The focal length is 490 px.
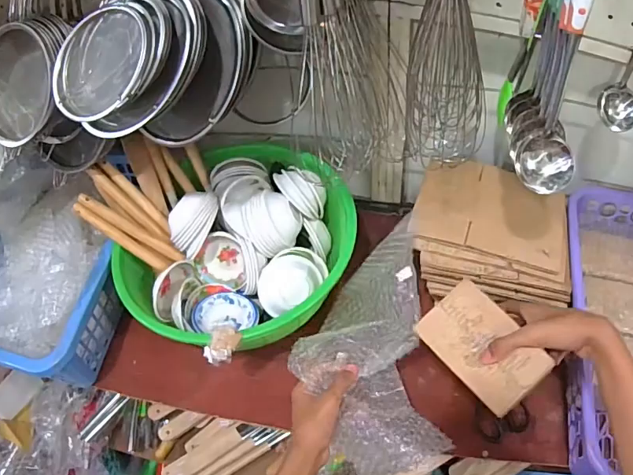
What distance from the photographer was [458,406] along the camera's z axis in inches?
24.08

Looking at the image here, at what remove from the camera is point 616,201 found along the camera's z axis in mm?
683

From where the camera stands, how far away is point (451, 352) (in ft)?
1.55

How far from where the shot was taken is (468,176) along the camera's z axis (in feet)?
2.19

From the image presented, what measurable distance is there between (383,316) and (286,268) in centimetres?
13.9

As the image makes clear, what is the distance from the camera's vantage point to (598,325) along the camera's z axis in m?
0.40

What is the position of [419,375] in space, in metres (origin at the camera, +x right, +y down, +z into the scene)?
(0.143, 0.189, 0.641)

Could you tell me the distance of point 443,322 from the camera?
0.49 m

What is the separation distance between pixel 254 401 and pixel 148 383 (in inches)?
6.90

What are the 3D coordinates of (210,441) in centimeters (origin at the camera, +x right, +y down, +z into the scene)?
(-23.6, 42.8, 95.3)

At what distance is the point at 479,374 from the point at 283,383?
1.004 feet

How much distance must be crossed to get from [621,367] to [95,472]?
110.8 cm

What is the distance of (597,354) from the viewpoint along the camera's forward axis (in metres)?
0.40

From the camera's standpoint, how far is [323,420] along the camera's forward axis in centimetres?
50.8

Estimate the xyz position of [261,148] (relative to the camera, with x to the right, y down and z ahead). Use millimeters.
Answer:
(-95, -153, 814)

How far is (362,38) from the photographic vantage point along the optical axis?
22.20 inches
